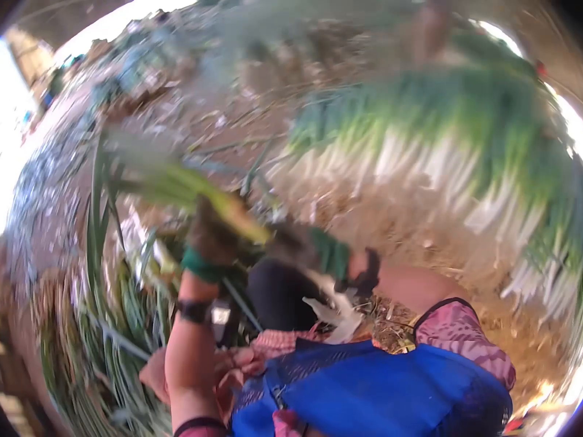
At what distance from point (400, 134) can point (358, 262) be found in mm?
635

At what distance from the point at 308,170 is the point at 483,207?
2.340 ft

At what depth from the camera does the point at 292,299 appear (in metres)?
0.476

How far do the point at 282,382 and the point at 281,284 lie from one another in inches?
9.97

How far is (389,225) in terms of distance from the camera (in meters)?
0.690

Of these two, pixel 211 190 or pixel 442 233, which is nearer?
pixel 211 190

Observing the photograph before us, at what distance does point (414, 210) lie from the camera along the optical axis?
617mm

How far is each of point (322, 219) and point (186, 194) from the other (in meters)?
0.633

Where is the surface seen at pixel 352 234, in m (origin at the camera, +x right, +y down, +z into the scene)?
(0.231, 0.061, 0.825)

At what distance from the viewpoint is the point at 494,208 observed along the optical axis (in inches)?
18.75

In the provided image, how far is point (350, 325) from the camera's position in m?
0.421

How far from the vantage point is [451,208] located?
56.5 centimetres

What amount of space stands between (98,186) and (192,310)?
274mm

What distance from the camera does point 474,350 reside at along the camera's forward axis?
137 millimetres

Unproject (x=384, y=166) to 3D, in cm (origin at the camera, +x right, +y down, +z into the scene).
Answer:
(32.0, -18.2, 71.4)

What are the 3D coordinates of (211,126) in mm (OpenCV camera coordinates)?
(-532, -616, 1342)

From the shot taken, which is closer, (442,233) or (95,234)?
(95,234)

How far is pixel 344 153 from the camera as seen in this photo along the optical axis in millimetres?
866

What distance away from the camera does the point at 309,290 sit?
484 mm

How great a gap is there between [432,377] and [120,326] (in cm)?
85.5
